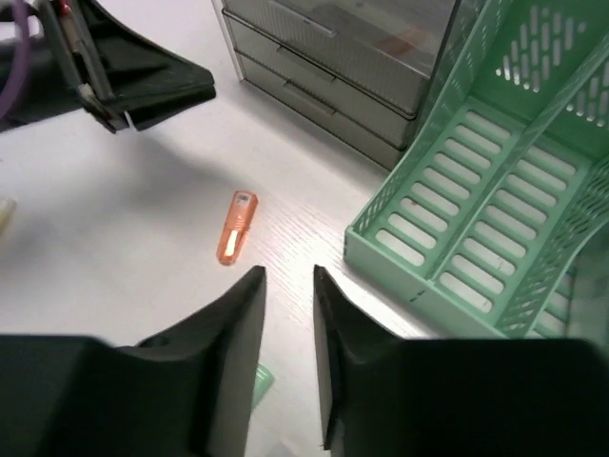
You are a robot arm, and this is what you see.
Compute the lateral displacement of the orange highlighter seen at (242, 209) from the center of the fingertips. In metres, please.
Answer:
0.065 metres to the left
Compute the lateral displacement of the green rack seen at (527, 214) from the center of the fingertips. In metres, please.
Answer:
0.247 metres to the right
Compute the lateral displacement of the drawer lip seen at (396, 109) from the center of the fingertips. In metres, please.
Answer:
0.087 metres to the right
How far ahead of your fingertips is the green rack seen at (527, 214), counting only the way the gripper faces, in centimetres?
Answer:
19.0 centimetres
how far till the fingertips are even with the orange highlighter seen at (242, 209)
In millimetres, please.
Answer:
203 millimetres
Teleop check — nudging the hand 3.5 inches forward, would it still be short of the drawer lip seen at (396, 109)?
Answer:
yes
